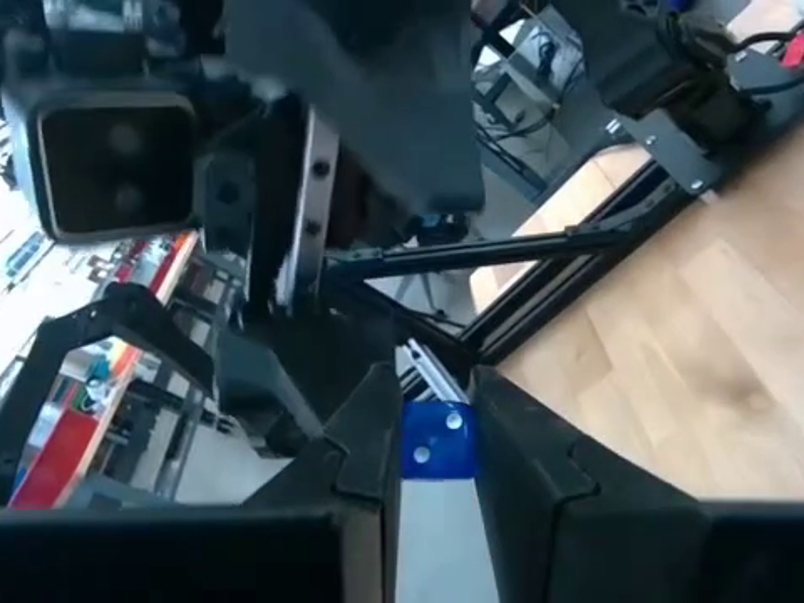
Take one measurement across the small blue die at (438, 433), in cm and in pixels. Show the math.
Physical size ≈ 1.3 cm
Edges: (438, 401), (438, 479)
Size in pixels = 479 - 401 = 78 px
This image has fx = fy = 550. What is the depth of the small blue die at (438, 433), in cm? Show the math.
Depth = focal length × physical size / size in pixels = 550 × 1.3 / 78 = 9.2 cm
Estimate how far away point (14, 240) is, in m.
4.735
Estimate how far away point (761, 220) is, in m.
0.446
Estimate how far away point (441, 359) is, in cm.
63.4
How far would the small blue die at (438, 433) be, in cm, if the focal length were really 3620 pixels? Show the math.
Depth = focal length × physical size / size in pixels = 3620 × 1.3 / 78 = 60.3 cm
